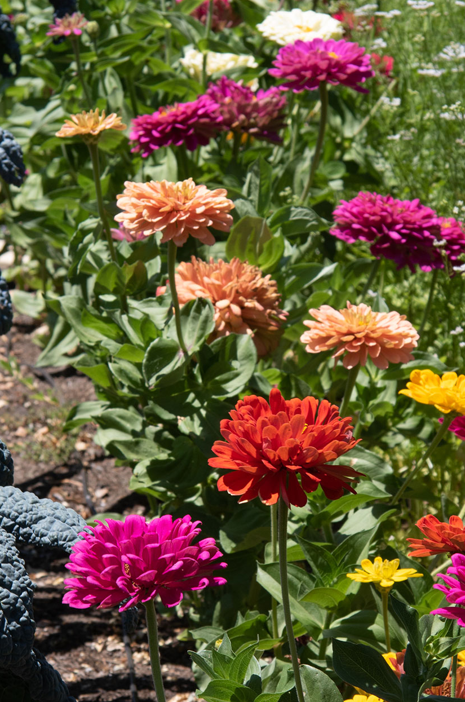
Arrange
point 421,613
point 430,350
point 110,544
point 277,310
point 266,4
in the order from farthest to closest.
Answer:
point 266,4 → point 430,350 → point 277,310 → point 421,613 → point 110,544

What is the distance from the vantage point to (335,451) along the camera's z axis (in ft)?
3.84

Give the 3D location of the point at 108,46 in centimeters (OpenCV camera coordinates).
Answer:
(-35, -86, 312)

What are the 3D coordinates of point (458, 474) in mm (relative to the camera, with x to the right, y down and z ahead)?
(533, 291, 2548)

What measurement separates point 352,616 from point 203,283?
26.9 inches

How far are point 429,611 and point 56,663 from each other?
115 cm

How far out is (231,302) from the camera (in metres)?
1.95

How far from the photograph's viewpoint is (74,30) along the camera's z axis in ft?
8.35

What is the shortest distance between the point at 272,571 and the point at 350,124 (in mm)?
1710

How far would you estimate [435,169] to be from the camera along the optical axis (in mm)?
3032

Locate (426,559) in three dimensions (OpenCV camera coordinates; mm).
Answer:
(366, 393, 2034)

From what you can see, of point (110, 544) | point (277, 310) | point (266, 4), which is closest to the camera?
point (110, 544)

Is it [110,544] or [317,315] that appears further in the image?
[317,315]

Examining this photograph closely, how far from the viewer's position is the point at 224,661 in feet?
4.54

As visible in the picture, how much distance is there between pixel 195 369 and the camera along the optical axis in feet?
7.25

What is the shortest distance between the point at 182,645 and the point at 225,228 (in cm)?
99

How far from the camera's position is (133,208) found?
5.87 ft

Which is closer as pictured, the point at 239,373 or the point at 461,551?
the point at 461,551

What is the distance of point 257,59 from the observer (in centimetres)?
329

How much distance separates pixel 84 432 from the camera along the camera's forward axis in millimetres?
3310

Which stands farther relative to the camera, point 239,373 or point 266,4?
point 266,4

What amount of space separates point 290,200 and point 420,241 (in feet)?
2.73

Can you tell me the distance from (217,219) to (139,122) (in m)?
0.53
